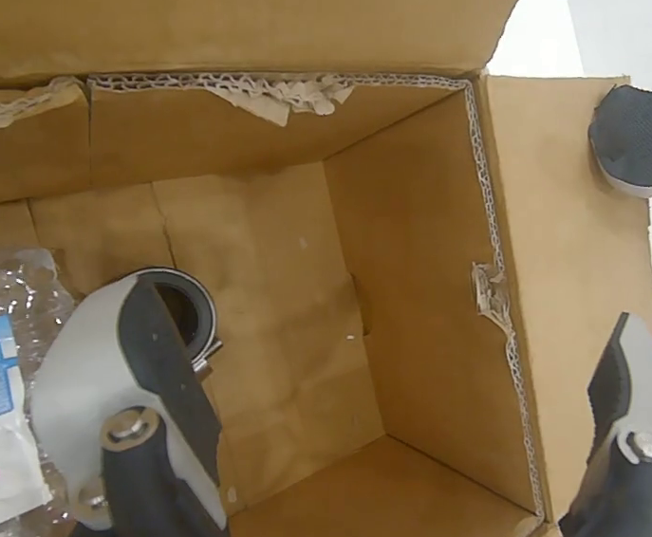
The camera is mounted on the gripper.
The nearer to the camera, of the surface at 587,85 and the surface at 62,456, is the surface at 62,456.
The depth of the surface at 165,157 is 24 cm.
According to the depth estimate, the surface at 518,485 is 23 cm from the camera.
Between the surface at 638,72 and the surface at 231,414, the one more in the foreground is the surface at 231,414.
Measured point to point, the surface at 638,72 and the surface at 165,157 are 204 cm apart.
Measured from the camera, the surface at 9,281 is 25 cm away.
